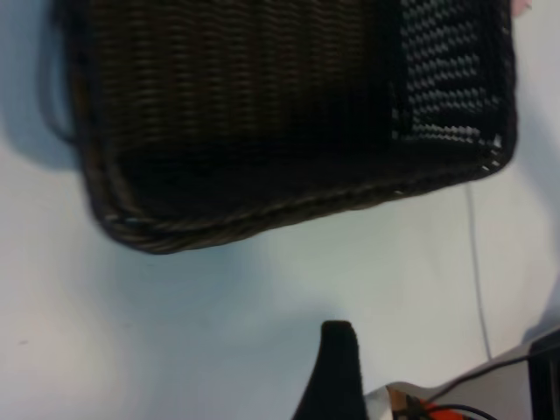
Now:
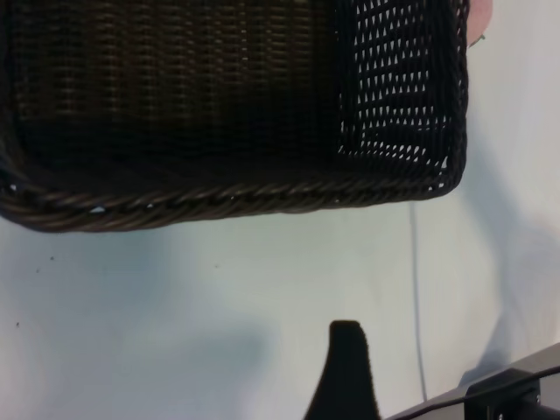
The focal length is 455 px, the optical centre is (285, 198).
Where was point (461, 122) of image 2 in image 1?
[511, 101]
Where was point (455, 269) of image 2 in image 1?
[513, 233]
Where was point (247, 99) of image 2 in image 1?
[304, 101]
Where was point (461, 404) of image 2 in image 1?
[524, 362]
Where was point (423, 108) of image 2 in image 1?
[473, 89]
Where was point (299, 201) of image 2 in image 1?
[364, 199]
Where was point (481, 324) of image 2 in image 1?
[543, 283]
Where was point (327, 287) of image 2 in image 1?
[390, 263]
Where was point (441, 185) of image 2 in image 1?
[494, 163]
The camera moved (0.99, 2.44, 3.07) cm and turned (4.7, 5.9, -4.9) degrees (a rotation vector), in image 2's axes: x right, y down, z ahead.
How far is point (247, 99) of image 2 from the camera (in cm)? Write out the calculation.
Match in image 1: (304, 101)
Lens distortion: small
Without the rotation = (304, 101) rotated by (-4.7, -5.9, 4.9) degrees = (264, 139)
Disparity in y = 139 - 99 = 40 px
Pixels from centre = 139 - 198 = -59 px
Depth = (focal length * move down - pixels from centre * move ahead) / disparity = (455 * 2.44 - (-59) * 3.07) / 40 = (1110.2 - (-181.13)) / 40 = 1291.33 / 40 = 32.3 cm
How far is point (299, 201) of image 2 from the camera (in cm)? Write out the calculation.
Match in image 1: (364, 199)
Lens distortion: small
Without the rotation = (364, 199) rotated by (-4.7, -5.9, 4.9) degrees = (315, 241)
Disparity in y = 241 - 201 = 40 px
Pixels from centre = 241 - 198 = 43 px
Depth = (focal length * move down - pixels from centre * move ahead) / disparity = (455 * 2.44 - 43 * 3.07) / 40 = (1110.2 - 132.01) / 40 = 978.19 / 40 = 24.5 cm
